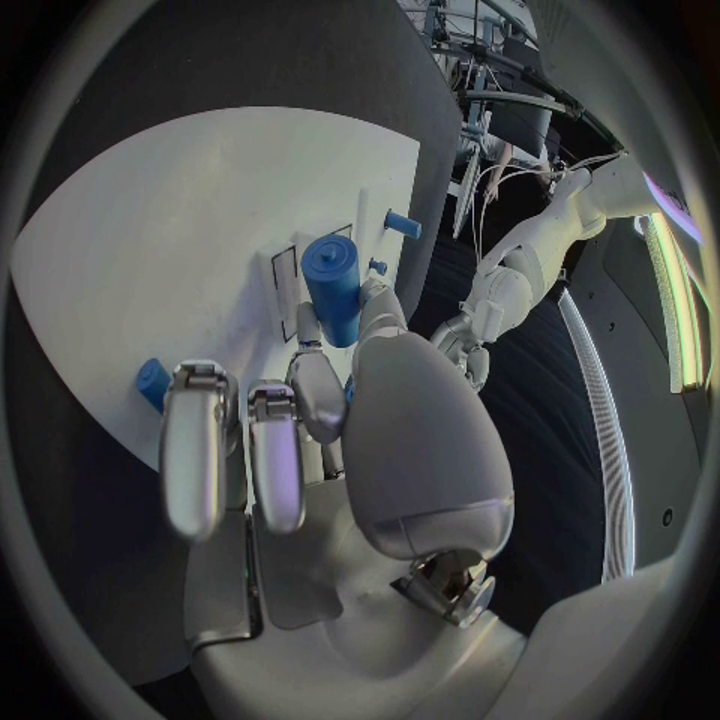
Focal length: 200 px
Query: From where this photo was taken, how far away is the spot at pixel (177, 302), in cm? Return JSON.
Result: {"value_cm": 7.2}
Query: Depth estimate for the spot at pixel (464, 281), please. Give it in cm. Return JSON.
Result: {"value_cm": 165.3}
Query: Find which of the spot at pixel (287, 260) and the spot at pixel (227, 248) lies farther from the camera. Return JSON.
Result: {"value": "spot at pixel (287, 260)"}
Query: the depth at the spot at pixel (195, 204), in cm? Return JSON.
Result: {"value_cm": 6.2}
Query: Seen from the camera, which is farther off, the spot at pixel (417, 267) or the spot at pixel (416, 210)? Return JSON.
Result: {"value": "spot at pixel (417, 267)"}
Query: Let me check the distance from the spot at pixel (177, 302) to the spot at pixel (227, 248). Give it in cm. Return JSON.
Result: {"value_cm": 3.3}
